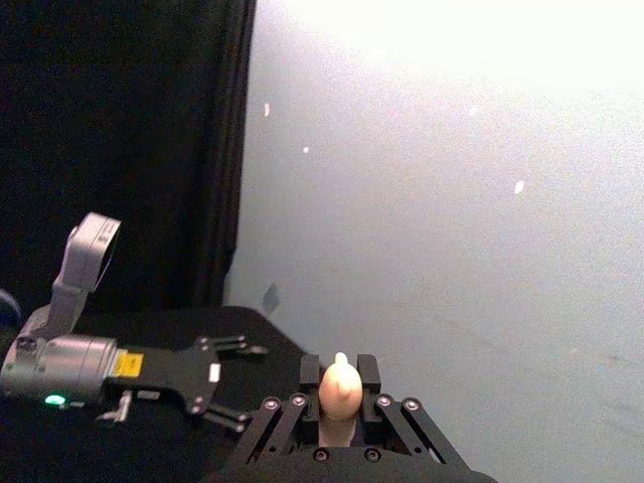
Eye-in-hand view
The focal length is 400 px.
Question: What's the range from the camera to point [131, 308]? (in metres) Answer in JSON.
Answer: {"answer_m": 0.959}

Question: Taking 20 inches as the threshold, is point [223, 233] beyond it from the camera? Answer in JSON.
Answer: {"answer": true}

